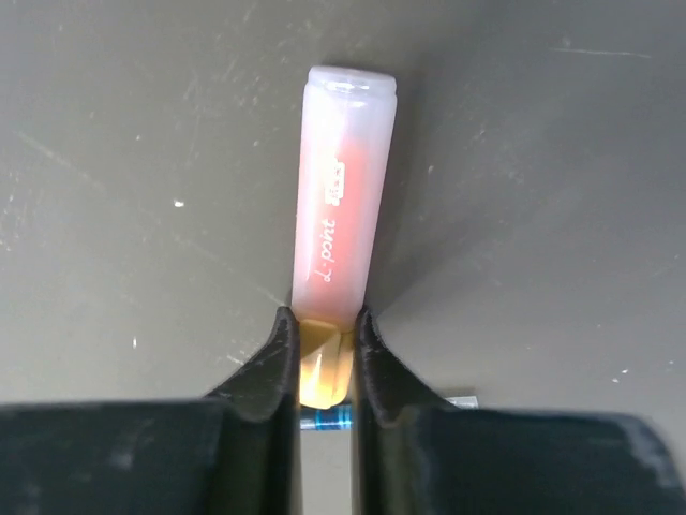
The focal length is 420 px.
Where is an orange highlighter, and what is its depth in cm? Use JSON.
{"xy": [348, 106], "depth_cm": 10.0}
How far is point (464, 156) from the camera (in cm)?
11.8
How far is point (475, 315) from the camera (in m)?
0.147
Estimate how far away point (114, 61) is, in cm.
11.3
